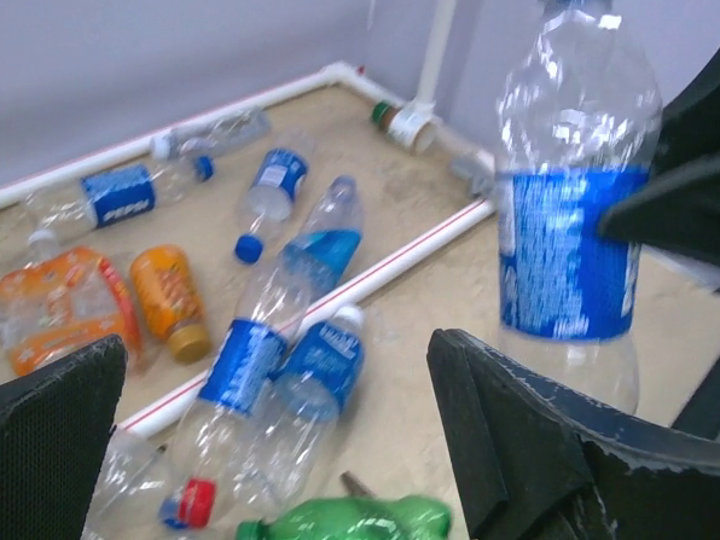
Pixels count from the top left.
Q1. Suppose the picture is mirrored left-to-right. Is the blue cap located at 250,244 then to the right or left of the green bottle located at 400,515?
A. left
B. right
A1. B

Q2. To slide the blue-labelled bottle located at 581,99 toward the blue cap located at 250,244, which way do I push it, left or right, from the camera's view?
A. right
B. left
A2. B

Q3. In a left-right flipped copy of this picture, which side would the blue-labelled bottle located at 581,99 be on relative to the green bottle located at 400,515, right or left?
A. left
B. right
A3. A

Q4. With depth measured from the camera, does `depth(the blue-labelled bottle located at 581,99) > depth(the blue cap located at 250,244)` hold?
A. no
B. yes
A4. A

